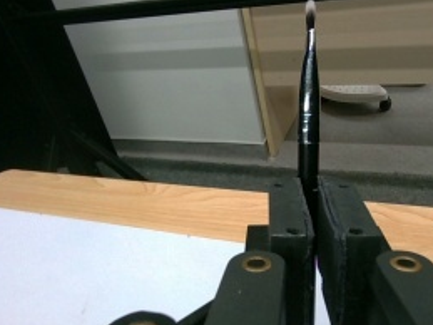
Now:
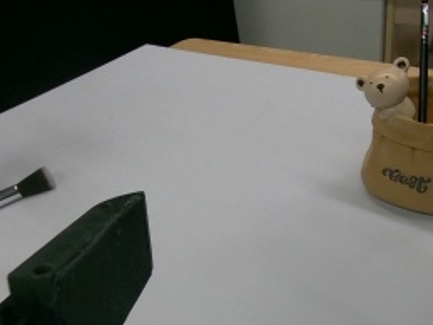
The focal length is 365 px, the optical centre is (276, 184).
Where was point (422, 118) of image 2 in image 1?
out of view
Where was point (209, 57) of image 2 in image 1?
[17, 216]
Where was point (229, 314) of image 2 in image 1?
out of view
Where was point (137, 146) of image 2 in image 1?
out of view
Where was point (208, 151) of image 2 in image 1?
out of view
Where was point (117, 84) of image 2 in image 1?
out of view
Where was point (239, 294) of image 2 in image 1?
out of view
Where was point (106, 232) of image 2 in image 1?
on the gripper
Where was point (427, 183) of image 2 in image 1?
out of view
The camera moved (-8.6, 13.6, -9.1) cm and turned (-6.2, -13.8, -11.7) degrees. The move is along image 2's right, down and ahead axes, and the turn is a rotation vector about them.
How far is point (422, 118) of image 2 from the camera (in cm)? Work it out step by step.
Match in image 1: out of view, so can't triangulate
Depth ≈ 25.9 cm
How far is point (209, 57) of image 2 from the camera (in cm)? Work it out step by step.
Match in image 1: (17, 216)
Lens distortion: small
Corrected for the turn = (17, 216) rotated by (6.2, 13.8, 11.7) degrees = (134, 137)
Shift in y = 137 - 57 = 80 px
Pixels from centre = 137 - 184 = -47 px
Depth = (focal length * move down - pixels from centre * move ahead) / shift = (365 * 13.6 - (-47) * (-9.1)) / 80 = (4964 - 427.7) / 80 = 4536.3 / 80 = 56.7 cm
